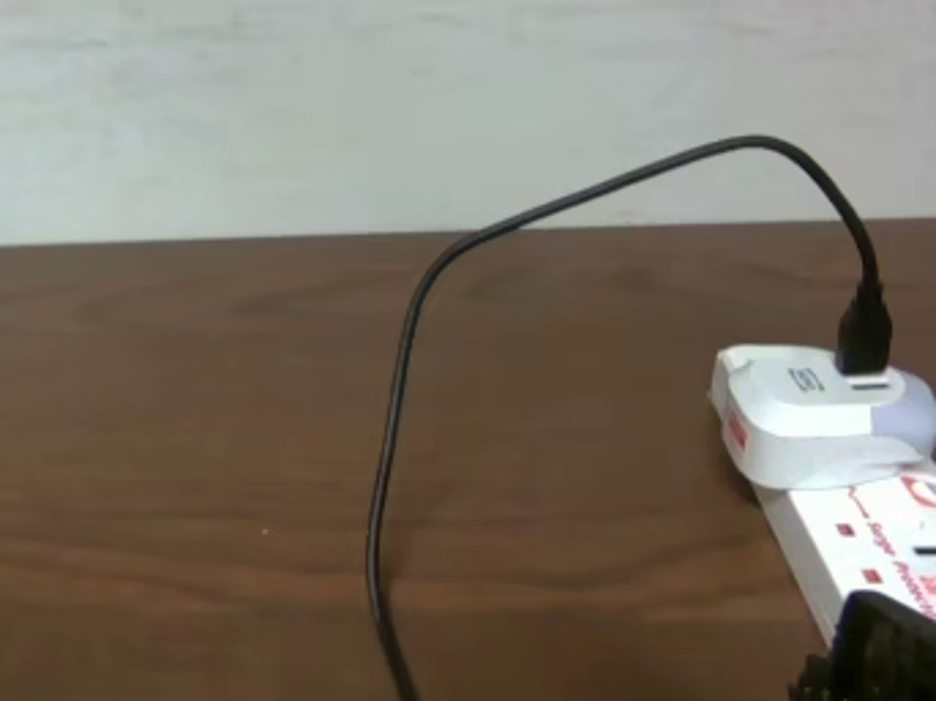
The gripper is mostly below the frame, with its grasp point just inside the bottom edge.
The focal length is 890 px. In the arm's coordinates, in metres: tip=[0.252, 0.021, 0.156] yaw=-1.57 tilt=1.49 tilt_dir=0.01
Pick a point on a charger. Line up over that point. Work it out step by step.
Charger: at (825, 415)
Going straight down, the gripper lands: below the picture
Error right in the picture ≈ 0.159 m
Error up in the picture ≈ 0.207 m
Picture right, in the arm's axes = (cos(yaw), sin(yaw)) = (cos(-1.57), sin(-1.57)) = (0.001, -1.000)
Picture up, in the arm's axes = (-sin(yaw), cos(yaw)) = (1.000, 0.001)
Move = error right × picture right + error up × picture up = 0.159 × (0.001, -1.000) + 0.207 × (1.000, 0.001) = (0.207, -0.159) m
Goal = tip + move = (0.252, 0.021) + (0.207, -0.159) = (0.459, -0.138) m
Distance to move = √(0.207² + (-0.159)²) = 0.261 m
Lined up already (within 0.02 m)? 0.261 ≥ 0.02, so no
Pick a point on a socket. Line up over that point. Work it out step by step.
Socket: at (915, 549)
Going straight down, the gripper lands: below the picture
Error right in the picture ≈ 0.168 m
Error up in the picture ≈ 0.155 m
Picture right, in the arm's axes = (cos(yaw), sin(yaw)) = (cos(-1.57), sin(-1.57)) = (0.001, -1.000)
Picture up, in the arm's axes = (-sin(yaw), cos(yaw)) = (1.000, 0.001)
Move = error right × picture right + error up × picture up = 0.168 × (0.001, -1.000) + 0.155 × (1.000, 0.001) = (0.155, -0.168) m
Goal = tip + move = (0.252, 0.021) + (0.155, -0.168) = (0.407, -0.147) m
Distance to move = √(0.155² + (-0.168)²) = 0.229 m
Lined up already (within 0.02 m)? 0.229 ≥ 0.02, so no
